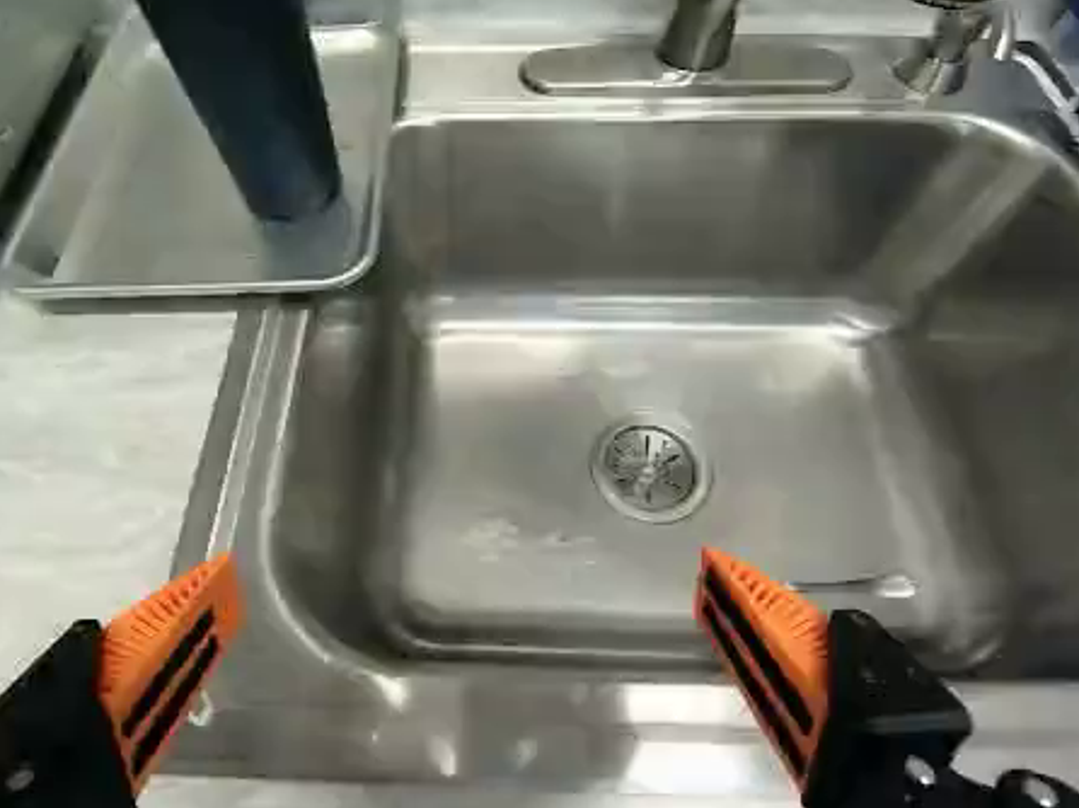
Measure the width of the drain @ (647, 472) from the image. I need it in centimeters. 10.5 cm
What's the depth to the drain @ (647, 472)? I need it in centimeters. 52.9 cm
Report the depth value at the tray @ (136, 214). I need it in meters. 0.395 m
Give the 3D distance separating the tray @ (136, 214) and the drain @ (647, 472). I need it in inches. 17.8 in
